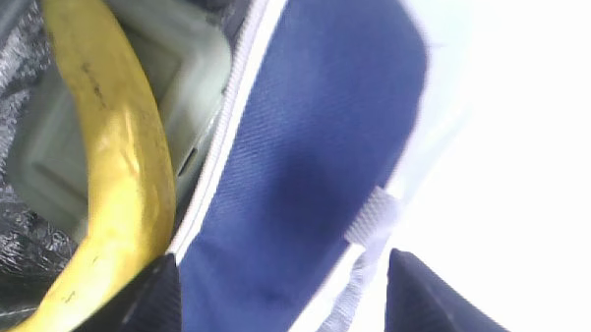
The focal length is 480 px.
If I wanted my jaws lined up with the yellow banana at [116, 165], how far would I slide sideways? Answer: 0.074 m to the left.
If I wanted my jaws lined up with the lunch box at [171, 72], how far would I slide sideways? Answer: 0.056 m to the left.
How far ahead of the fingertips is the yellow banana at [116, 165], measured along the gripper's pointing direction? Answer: Roughly 0.111 m.
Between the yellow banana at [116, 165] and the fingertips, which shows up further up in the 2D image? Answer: The yellow banana at [116, 165].
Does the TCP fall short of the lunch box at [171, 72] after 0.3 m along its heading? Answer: No.
